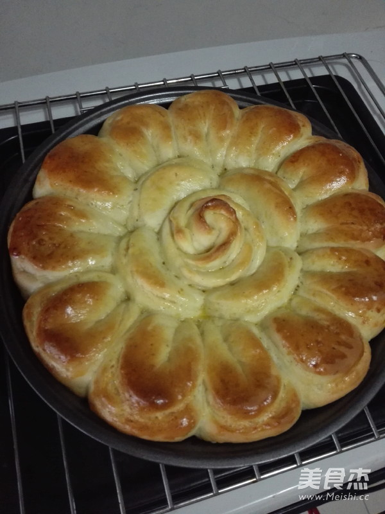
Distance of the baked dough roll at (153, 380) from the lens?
43.8 centimeters.
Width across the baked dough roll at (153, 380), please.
6.4 centimeters.
